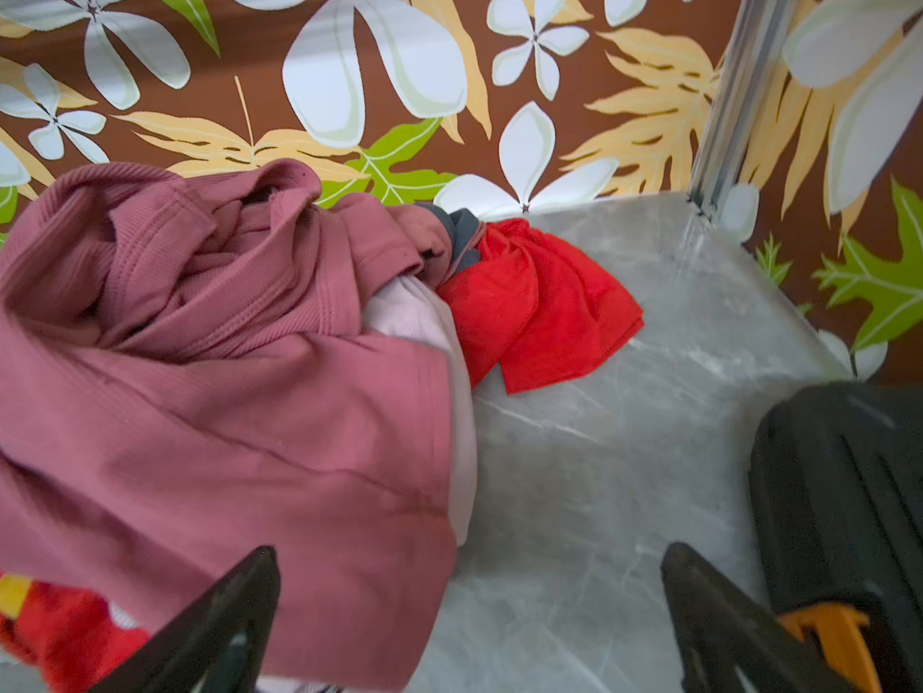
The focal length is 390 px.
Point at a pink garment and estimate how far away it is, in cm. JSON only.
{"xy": [184, 391], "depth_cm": 13.4}
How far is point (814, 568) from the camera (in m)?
0.166
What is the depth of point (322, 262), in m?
0.204
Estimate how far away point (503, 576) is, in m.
0.227
